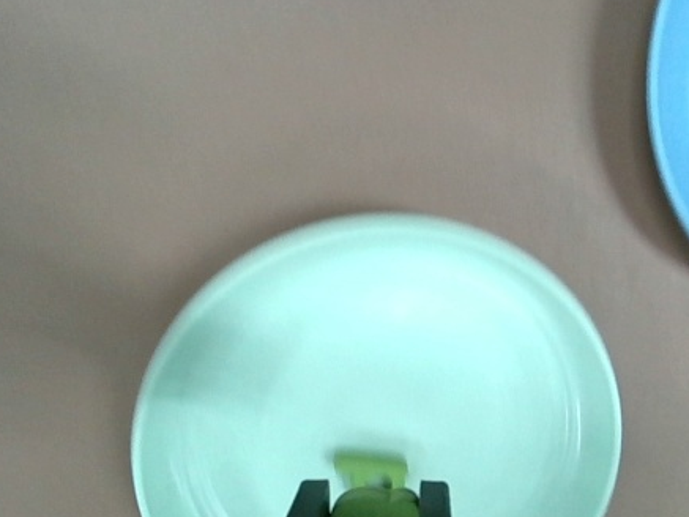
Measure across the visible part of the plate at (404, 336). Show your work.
True size ~ 19.0 cm
Opposite edges: (139, 397), (617, 397)
Size in the image = 617 - 139 = 478 px
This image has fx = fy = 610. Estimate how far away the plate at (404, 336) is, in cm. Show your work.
Distance from the camera = focal length * true size / size in the image = 610 * 19.0 / 478 = 24.2 cm
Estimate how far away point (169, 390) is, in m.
0.228
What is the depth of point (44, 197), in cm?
23.0
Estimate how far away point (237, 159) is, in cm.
23.7
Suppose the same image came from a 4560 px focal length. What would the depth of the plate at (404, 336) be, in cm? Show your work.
Distance from the camera = focal length * true size / size in the image = 4560 * 19.0 / 478 = 181.3 cm
